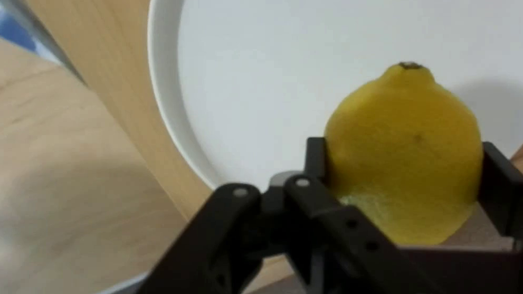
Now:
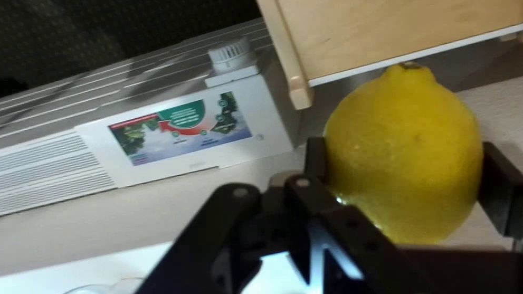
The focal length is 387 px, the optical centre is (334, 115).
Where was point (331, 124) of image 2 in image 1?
moved
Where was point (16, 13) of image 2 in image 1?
out of view
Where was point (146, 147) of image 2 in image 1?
out of view
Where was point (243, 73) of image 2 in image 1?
out of view
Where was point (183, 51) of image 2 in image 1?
out of view
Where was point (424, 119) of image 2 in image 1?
moved
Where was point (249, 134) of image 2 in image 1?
out of view
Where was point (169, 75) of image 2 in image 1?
out of view
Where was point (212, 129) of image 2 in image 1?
out of view
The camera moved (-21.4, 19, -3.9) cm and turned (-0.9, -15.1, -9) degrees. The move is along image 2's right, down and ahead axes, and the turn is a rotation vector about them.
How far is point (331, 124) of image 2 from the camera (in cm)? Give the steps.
In image 1: it moved, so can't triangulate
Depth ≈ 15.2 cm
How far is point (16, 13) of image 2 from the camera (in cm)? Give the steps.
In image 1: out of view, so can't triangulate
Depth ≈ 112.6 cm
